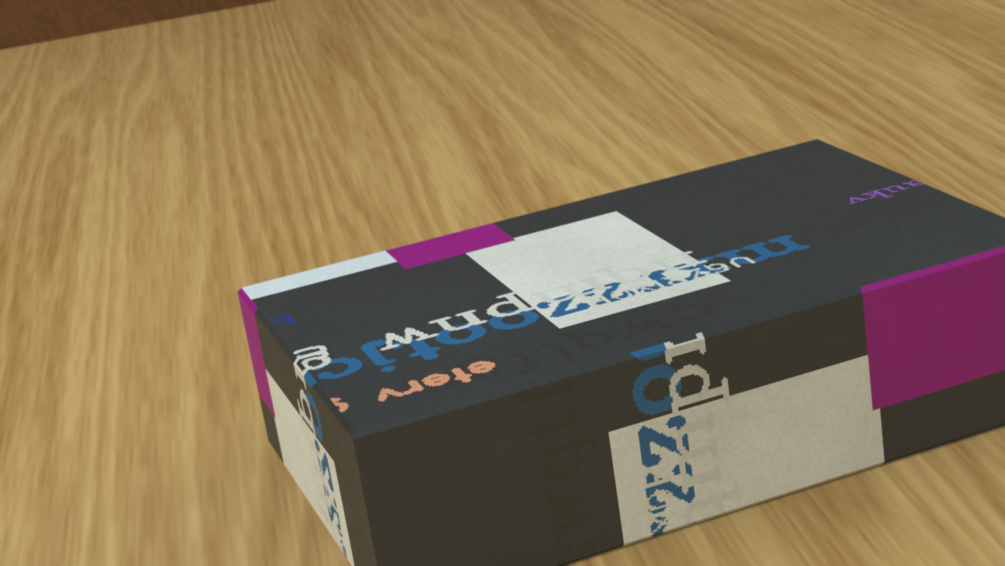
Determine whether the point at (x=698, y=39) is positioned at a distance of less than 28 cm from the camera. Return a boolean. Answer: false
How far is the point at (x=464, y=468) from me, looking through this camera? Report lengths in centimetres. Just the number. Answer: 27.9
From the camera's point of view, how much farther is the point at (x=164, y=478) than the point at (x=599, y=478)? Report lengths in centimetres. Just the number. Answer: 5.5
